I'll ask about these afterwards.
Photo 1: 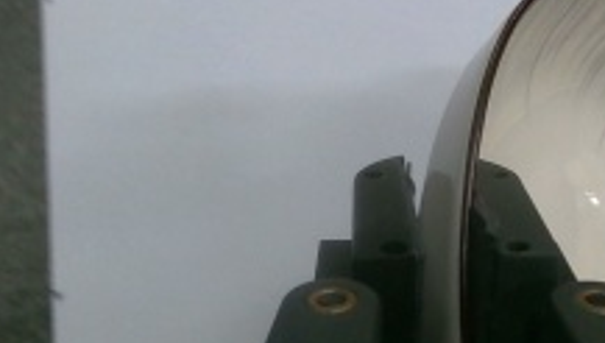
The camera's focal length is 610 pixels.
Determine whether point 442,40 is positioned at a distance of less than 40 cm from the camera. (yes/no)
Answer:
yes
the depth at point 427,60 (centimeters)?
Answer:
25.8 cm
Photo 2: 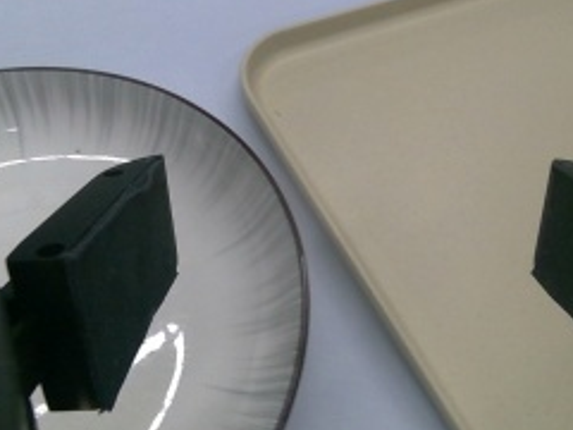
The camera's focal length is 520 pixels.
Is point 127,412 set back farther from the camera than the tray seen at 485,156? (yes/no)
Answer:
no
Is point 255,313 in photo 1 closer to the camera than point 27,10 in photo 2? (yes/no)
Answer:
yes
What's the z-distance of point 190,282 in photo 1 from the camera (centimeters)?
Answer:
19.0 cm
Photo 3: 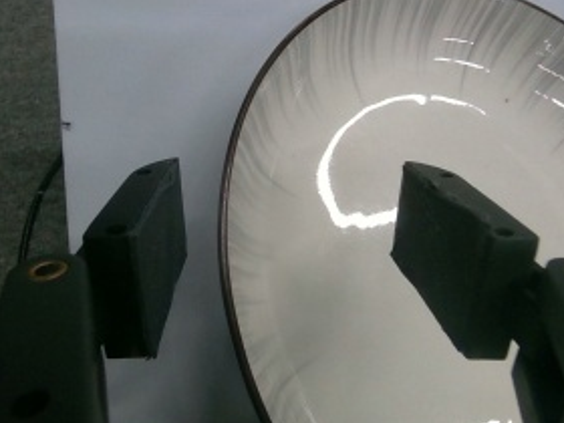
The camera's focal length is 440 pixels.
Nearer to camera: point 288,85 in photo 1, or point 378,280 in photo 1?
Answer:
point 378,280 in photo 1
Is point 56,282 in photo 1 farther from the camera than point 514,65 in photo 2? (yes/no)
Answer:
no
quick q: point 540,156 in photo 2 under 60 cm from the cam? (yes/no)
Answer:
yes
